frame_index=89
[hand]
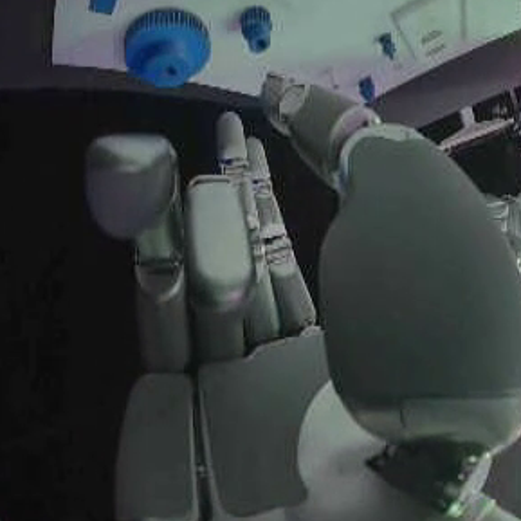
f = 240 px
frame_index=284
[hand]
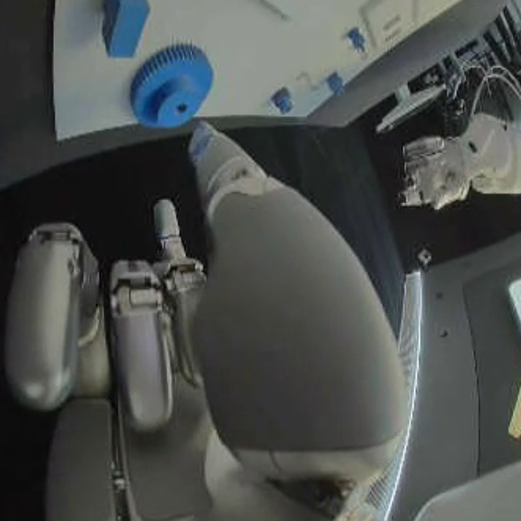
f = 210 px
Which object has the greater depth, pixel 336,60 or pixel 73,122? Pixel 336,60
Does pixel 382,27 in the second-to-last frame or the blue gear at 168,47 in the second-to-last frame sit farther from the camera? Pixel 382,27 in the second-to-last frame
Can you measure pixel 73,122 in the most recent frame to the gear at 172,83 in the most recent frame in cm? 7cm
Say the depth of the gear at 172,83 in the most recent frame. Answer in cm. 11cm
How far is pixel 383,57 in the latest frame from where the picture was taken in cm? 26cm
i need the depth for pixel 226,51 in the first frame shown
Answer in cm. 17cm
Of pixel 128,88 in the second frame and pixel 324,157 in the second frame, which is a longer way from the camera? Pixel 324,157 in the second frame
